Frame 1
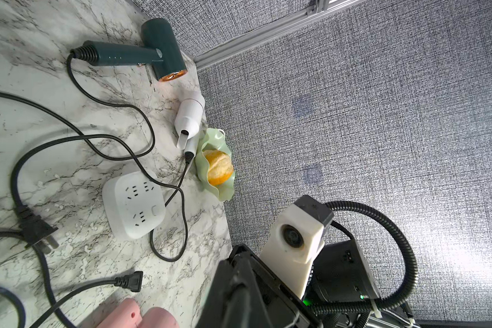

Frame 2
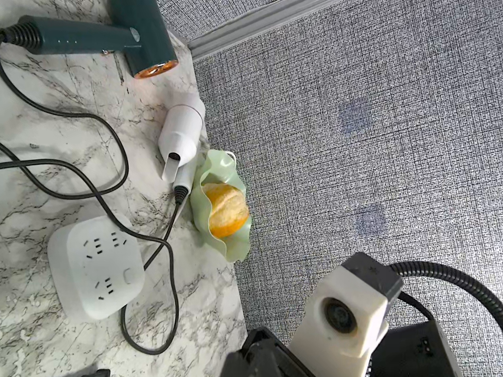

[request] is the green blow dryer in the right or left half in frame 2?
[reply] left
